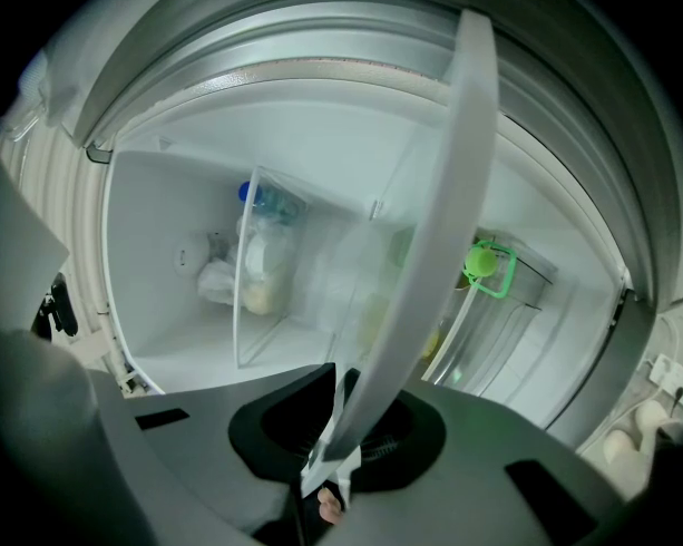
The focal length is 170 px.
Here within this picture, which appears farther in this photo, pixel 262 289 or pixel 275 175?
pixel 262 289

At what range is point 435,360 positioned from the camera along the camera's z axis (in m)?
0.26

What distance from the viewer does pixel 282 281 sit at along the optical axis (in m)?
0.48

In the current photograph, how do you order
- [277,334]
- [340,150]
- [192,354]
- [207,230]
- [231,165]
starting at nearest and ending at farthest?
[340,150] → [231,165] → [192,354] → [207,230] → [277,334]

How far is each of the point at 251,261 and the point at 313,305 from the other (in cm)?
29.3

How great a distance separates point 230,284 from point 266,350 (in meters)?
0.20

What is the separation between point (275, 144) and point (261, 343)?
45.2 cm

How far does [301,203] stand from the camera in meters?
0.44

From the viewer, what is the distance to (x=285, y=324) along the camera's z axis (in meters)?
0.54

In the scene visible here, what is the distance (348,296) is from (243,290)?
1.030ft

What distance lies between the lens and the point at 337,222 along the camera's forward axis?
50.6 centimetres

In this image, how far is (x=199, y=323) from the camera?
0.40 meters

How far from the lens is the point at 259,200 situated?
0.29m

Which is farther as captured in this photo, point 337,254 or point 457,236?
point 337,254

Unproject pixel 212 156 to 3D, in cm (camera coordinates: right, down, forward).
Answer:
(-20.0, -18.3, 19.6)

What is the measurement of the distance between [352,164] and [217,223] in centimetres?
42.0

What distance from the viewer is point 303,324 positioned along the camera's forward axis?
0.58 meters

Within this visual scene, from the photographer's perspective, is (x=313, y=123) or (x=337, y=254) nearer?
(x=313, y=123)

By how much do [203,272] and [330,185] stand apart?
38.0 centimetres

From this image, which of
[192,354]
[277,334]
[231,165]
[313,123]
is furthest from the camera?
[277,334]

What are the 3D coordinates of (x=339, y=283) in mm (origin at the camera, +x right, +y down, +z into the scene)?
(-7, 34, 542)

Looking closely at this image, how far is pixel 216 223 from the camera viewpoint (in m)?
0.40

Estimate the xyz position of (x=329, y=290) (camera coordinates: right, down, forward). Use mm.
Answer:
(-41, 57, 552)
